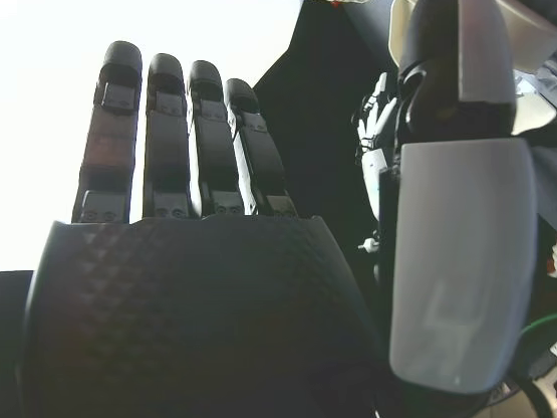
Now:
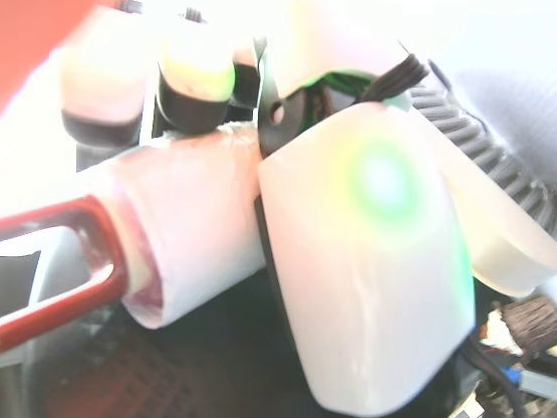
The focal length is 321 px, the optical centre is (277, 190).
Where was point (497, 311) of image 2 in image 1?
out of view
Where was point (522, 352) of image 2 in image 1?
out of view
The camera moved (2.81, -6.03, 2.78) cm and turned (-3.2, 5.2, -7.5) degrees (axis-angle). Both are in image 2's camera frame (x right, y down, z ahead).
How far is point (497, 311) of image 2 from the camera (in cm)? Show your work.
In image 1: out of view, so can't triangulate
Estimated depth ≈ 35.5 cm
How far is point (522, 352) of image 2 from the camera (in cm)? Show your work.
In image 1: out of view, so can't triangulate
Estimated depth ≈ 33.1 cm
